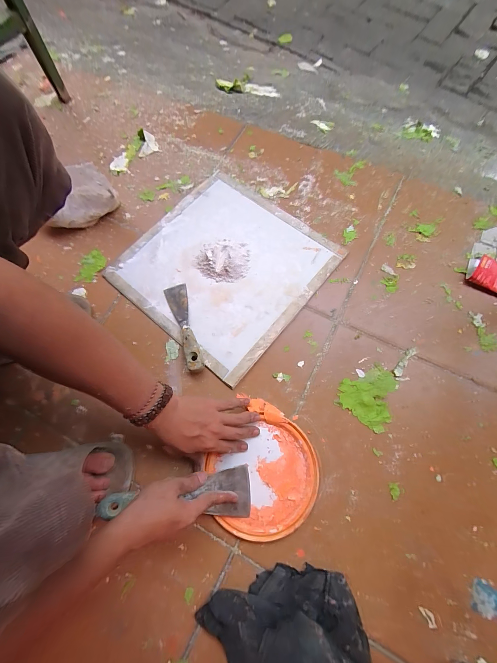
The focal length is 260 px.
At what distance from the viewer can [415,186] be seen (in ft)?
1.958

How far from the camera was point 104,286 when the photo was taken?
538 mm

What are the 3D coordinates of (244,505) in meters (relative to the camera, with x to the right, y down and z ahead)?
(-0.006, 0.261, 0.393)

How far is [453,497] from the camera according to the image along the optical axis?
0.394 m

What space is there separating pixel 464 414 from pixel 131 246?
2.266ft

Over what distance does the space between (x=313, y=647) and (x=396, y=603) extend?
0.130 m

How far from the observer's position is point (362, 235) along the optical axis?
55.9 cm

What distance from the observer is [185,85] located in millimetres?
846

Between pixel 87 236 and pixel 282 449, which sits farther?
pixel 87 236

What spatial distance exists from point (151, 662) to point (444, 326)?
0.677m

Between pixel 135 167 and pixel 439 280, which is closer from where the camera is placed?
pixel 439 280

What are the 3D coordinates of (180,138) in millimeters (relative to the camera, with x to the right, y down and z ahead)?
(-176, -499, 677)

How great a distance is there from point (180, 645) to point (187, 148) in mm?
941

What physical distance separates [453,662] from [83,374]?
0.578m

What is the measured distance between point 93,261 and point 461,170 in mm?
934

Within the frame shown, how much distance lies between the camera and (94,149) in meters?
0.685

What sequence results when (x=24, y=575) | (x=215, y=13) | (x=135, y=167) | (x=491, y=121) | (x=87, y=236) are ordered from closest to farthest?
(x=24, y=575) → (x=87, y=236) → (x=135, y=167) → (x=491, y=121) → (x=215, y=13)

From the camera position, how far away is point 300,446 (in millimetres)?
418

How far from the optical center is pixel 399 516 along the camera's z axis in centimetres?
38.6

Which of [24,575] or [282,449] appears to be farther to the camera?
[282,449]

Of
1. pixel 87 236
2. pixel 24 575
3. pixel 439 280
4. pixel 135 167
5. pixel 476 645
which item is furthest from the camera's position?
pixel 135 167

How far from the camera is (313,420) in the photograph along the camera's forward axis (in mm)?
434

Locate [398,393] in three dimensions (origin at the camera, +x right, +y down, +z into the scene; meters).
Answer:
(0.254, 0.104, 0.443)
